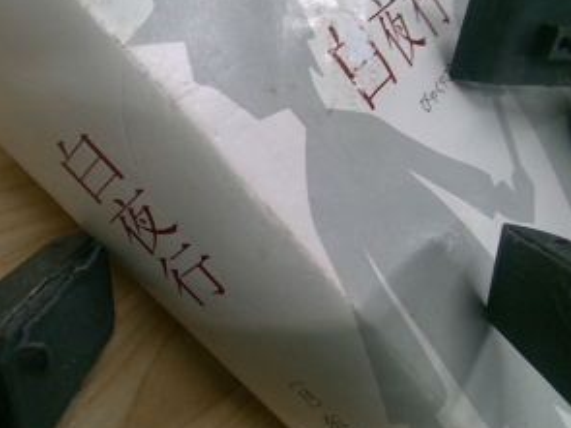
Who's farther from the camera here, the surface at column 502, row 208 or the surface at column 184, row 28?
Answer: the surface at column 502, row 208
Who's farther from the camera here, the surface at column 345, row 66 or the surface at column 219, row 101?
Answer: the surface at column 345, row 66
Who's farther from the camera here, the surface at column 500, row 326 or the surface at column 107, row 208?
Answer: the surface at column 500, row 326
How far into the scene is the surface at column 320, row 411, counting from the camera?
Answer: 3.2 in
